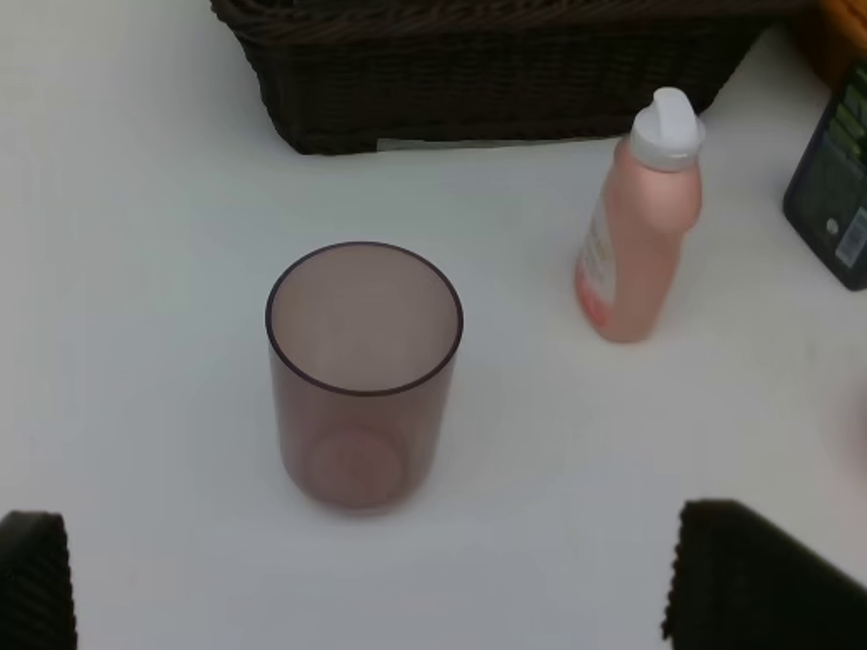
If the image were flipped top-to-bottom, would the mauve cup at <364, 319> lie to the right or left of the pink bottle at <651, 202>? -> left
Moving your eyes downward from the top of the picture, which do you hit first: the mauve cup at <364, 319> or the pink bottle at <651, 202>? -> the pink bottle
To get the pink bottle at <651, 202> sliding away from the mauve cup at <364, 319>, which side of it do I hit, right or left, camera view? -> left
